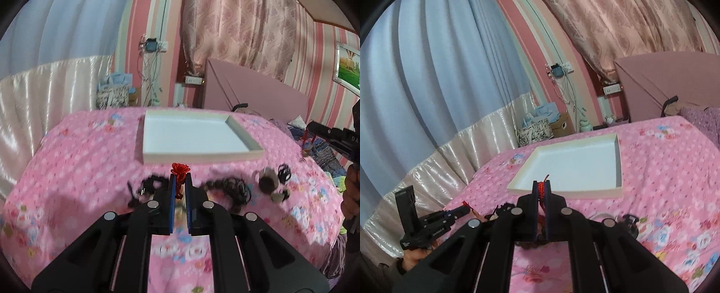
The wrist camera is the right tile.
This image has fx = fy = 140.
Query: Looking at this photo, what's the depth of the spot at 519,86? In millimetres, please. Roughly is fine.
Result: 1152 millimeters
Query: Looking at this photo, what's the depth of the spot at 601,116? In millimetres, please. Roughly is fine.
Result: 1110 millimeters
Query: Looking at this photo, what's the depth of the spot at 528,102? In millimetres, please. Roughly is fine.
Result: 1271 millimeters
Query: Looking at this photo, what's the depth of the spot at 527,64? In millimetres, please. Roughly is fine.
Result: 1101 millimeters
